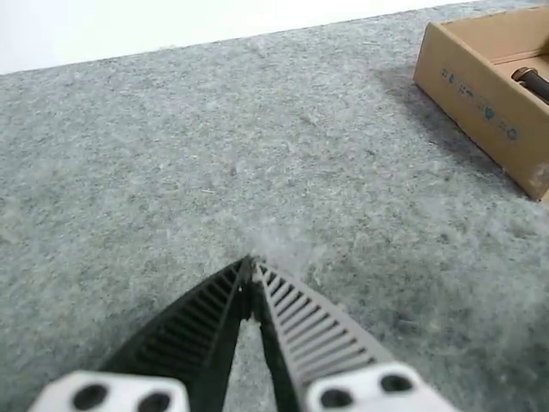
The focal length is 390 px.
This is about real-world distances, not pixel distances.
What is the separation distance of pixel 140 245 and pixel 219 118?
126mm

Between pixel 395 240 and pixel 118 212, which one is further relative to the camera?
pixel 118 212

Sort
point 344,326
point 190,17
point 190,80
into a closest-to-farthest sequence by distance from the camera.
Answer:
1. point 344,326
2. point 190,80
3. point 190,17

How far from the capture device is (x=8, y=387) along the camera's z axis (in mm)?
172

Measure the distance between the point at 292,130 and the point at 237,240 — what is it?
107 millimetres

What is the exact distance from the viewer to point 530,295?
0.192m

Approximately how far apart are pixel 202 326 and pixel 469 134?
9.86 inches

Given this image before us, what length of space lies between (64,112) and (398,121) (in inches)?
10.41

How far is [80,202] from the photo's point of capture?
247 millimetres

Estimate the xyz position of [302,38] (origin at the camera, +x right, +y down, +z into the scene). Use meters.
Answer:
(0.028, -0.168, 0.388)

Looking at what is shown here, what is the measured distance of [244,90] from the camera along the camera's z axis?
0.328 metres

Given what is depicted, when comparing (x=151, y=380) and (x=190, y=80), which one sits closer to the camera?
(x=151, y=380)

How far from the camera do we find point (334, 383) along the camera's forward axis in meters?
0.072

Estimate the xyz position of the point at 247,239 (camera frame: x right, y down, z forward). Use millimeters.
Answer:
(-15, 19, 221)

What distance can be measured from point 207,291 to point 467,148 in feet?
0.747

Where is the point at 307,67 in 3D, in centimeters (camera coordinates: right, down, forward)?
(3.0, -12.5, 35.0)

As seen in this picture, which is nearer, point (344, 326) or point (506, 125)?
point (344, 326)

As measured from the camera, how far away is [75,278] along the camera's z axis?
0.684 ft

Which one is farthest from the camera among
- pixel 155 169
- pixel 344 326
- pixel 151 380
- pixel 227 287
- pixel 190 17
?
pixel 190 17

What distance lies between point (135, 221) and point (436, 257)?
0.174 meters

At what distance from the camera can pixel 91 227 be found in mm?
232

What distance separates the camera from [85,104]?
1.061ft

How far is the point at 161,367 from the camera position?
0.261 feet
